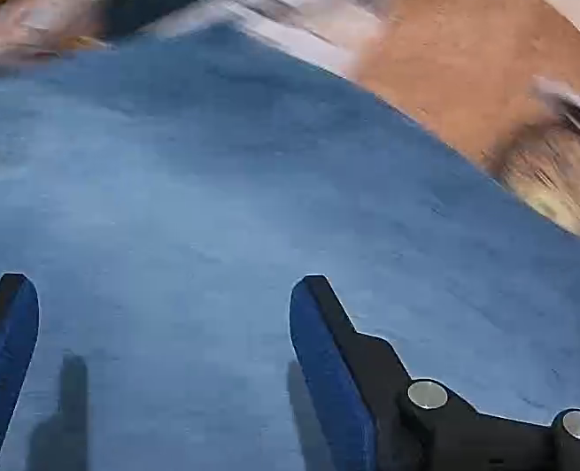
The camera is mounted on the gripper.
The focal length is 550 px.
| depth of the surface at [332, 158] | 0.218 meters |
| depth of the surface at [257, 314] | 0.173 meters |
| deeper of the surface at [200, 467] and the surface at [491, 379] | The surface at [491, 379] |
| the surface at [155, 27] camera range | 0.362 meters |
